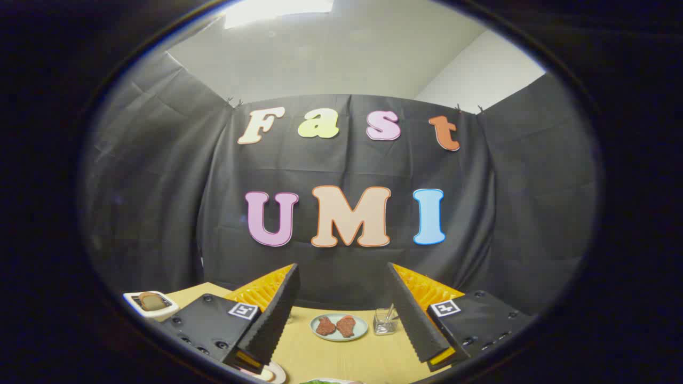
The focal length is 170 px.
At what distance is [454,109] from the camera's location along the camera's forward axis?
36.32 inches

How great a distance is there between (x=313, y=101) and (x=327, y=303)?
1378 millimetres

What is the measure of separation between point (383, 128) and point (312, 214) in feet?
2.130

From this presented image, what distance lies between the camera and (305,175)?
33.62 inches

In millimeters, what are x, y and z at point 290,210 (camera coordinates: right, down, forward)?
(-272, 66, 820)

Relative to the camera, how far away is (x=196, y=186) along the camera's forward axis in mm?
756

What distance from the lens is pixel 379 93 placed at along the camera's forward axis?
2119 mm

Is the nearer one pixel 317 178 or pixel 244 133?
pixel 317 178

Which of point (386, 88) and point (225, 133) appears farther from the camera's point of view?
point (386, 88)

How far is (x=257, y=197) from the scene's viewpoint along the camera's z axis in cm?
84.2

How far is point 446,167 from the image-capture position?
0.824 metres

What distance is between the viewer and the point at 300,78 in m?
1.755

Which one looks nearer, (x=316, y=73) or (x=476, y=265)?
(x=476, y=265)

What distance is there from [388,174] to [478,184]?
0.533 meters

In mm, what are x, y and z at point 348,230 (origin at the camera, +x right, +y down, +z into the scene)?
(10, 163, 786)

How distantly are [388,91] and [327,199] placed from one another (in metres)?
2.315

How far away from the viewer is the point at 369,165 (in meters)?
0.846

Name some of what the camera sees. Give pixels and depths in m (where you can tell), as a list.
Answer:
- white toaster (140, 310)
- small clear glass (385, 321)
- yellow table (352, 358)
- small plate (276, 370)
- pale green plate (364, 327): 0.464 m
